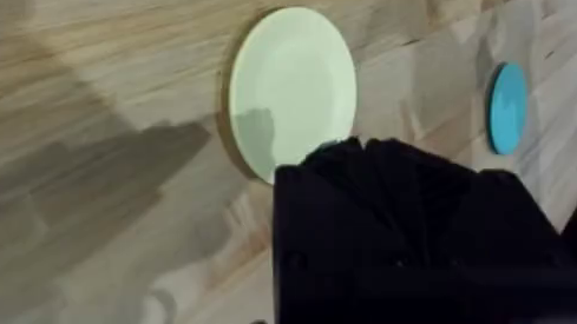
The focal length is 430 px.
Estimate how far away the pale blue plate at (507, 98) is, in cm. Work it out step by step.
Real size ≈ 11.4 cm
Opposite edges: (507, 63), (507, 153)
Size in the image = 153 - 63 = 90 px
Depth = focal length × real size / size in the image = 430 × 11.4 / 90 = 54.5 cm
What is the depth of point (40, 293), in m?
0.185
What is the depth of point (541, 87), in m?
0.636
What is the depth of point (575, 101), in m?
0.774
